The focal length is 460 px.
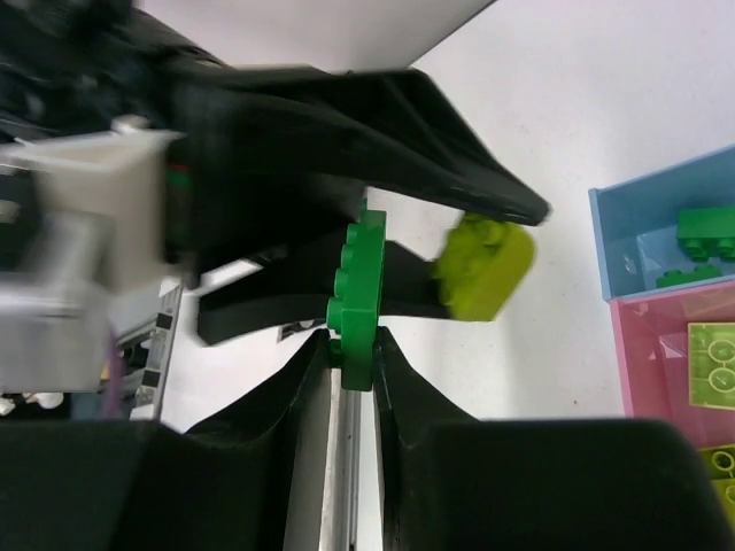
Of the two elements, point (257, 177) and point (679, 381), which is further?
point (679, 381)

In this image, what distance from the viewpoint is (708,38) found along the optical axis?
0.333 metres

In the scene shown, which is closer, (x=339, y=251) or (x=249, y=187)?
(x=249, y=187)

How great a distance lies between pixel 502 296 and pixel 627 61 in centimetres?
30.6

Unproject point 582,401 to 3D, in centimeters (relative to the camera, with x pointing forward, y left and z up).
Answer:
(31.3, -14.8, -8.5)

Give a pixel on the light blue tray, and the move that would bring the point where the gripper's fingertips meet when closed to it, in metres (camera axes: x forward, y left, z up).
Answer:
(620, 258), offset (0.131, -0.161, 0.032)

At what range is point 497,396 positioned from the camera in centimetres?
36.0

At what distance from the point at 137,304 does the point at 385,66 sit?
0.743 metres

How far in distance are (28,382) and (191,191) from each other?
0.232 feet

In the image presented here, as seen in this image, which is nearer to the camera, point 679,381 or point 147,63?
point 147,63

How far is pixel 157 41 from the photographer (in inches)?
6.93

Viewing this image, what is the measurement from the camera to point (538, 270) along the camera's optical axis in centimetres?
37.1

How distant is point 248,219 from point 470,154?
3.57 inches

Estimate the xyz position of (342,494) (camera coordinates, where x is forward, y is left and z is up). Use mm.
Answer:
(441, 26, -210)

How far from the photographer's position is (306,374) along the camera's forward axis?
10.0cm

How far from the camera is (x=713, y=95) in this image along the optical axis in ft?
1.040

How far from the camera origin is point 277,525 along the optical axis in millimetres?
65

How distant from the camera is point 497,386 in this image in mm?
363
